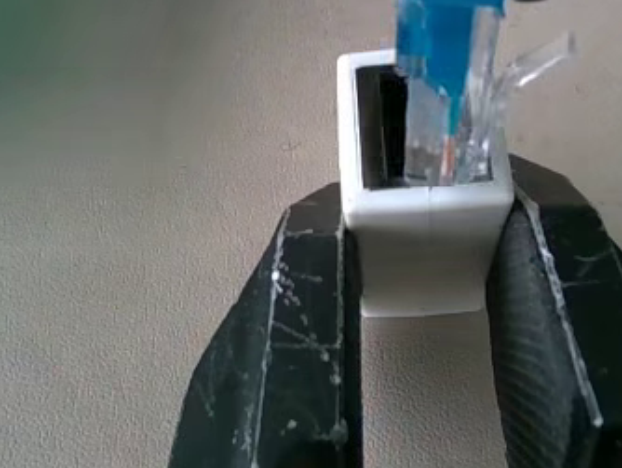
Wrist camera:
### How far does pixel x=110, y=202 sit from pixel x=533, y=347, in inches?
2.8

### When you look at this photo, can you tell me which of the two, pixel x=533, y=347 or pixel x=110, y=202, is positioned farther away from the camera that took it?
pixel x=110, y=202

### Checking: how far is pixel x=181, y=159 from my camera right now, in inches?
4.6

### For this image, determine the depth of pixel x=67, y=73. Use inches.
5.0

